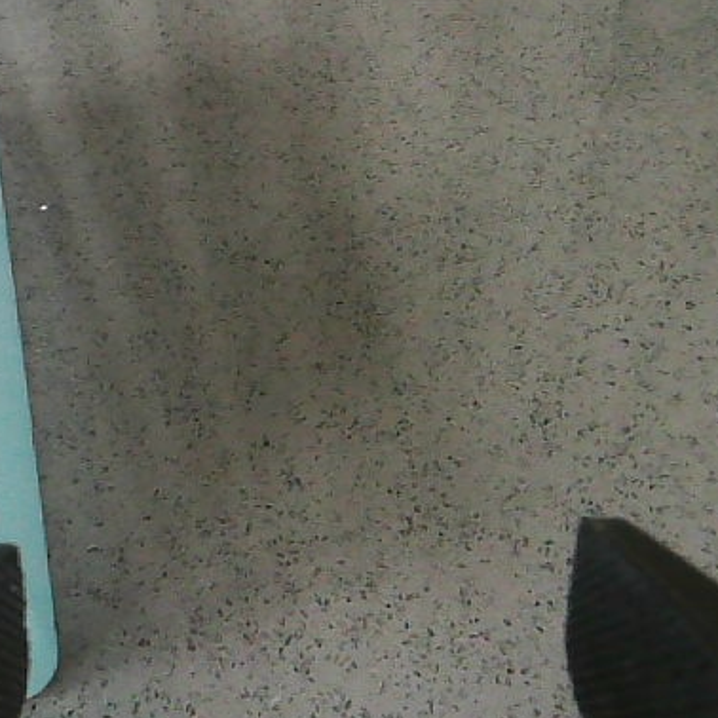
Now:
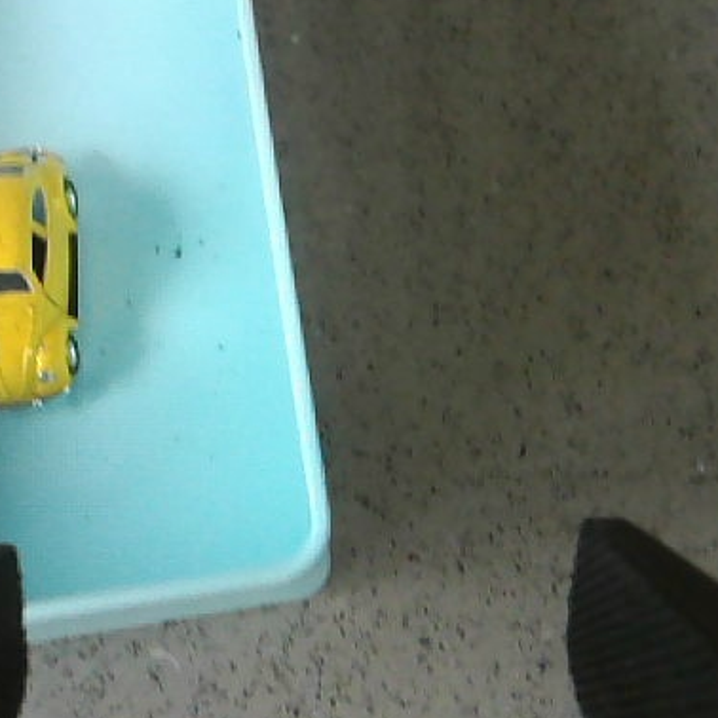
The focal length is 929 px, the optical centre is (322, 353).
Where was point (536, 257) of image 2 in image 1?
[256, 359]
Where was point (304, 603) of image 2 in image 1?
[32, 705]
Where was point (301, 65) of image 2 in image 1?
[45, 226]
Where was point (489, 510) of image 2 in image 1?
[217, 586]
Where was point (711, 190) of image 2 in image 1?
[402, 292]
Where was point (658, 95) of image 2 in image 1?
[354, 224]
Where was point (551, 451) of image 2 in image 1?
[275, 524]
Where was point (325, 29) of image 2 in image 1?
[68, 196]
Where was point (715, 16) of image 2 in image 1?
[396, 163]
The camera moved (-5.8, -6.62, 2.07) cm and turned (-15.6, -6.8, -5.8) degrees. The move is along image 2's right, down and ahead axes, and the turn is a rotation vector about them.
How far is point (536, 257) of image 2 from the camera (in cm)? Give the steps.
Match in image 1: (256, 359)
Lens distortion: small
Corrected for the turn = (256, 359) rotated by (15.6, 6.8, 5.8) degrees = (379, 99)
Parallax in y = 99 − 257 = -158 px
Pixels from centre = 99 − 353 = -254 px
Depth = (focal length × move down − pixels from centre × move ahead) ÷ parallax = (929 × (-6.62) − (-254) × 2.07) ÷ (-158) = (-6149.98 − (-525.78)) ÷ (-158) = -5624.2 ÷ (-158) = 35.6 cm
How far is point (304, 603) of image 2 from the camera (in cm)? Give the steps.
Match in image 1: (32, 705)
Lens distortion: small
Corrected for the turn = (32, 705) rotated by (15.6, 6.8, 5.8) degrees = (144, 408)
Parallax in y = 408 − 603 = -195 px
Pixels from centre = 408 − 353 = 55 px
Depth = (focal length × move down − pixels from centre × move ahead) ÷ parallax = (929 × (-6.62) − 55 × 2.07) ÷ (-195) = (-6149.98 − 113.85) ÷ (-195) = -6263.83 ÷ (-195) = 32.1 cm
